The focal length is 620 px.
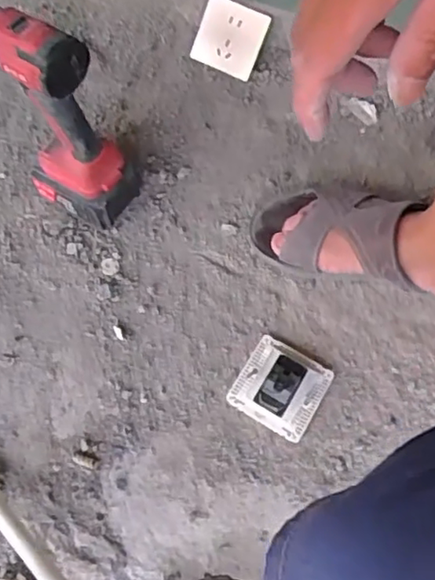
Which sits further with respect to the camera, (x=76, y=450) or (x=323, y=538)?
(x=76, y=450)

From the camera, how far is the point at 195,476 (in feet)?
2.009

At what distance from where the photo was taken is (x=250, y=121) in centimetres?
77.2

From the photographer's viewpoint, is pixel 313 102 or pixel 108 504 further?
pixel 108 504

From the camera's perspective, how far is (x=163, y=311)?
67.6 centimetres

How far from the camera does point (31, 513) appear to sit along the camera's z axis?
596 millimetres

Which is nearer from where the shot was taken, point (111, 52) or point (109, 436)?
point (109, 436)

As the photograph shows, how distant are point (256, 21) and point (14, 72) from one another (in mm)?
356

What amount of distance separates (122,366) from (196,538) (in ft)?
0.584

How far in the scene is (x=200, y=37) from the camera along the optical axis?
77.8 cm

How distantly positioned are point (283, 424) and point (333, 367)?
3.16 inches

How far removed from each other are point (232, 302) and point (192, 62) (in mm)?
341

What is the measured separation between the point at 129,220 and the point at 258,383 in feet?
0.795

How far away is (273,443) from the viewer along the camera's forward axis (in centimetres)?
62.6

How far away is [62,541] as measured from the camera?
587 mm

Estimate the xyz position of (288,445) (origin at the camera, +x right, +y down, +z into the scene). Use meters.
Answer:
(0.069, 0.151, 0.625)

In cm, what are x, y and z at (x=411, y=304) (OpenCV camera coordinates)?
(20.8, 1.5, 67.7)

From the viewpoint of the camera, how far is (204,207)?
28.49 inches

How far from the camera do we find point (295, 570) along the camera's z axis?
0.883 ft

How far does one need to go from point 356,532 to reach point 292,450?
14.66 inches

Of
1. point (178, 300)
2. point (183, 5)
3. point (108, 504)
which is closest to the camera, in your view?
point (108, 504)

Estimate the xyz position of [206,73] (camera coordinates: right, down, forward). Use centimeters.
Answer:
(-1.4, -28.5, 80.4)

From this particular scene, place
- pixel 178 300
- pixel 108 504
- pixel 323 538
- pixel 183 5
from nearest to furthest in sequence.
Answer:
1. pixel 323 538
2. pixel 108 504
3. pixel 178 300
4. pixel 183 5
